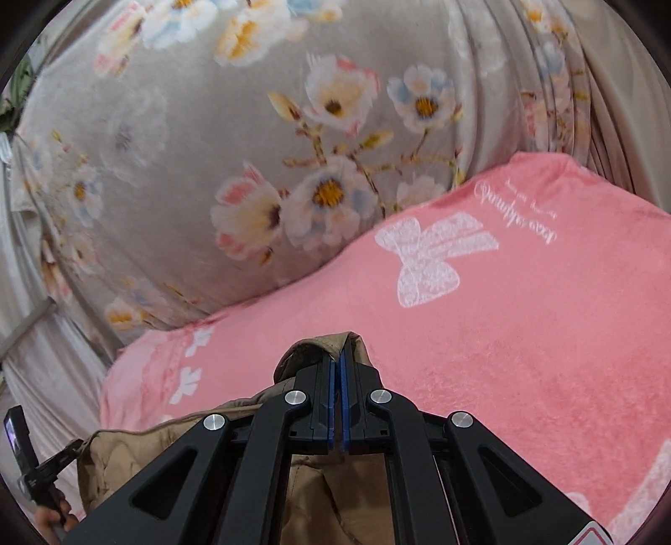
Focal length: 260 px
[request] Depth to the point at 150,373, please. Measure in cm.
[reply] 52.2 cm
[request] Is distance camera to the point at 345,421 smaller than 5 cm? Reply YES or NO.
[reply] NO
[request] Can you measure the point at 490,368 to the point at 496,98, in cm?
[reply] 57.3 cm
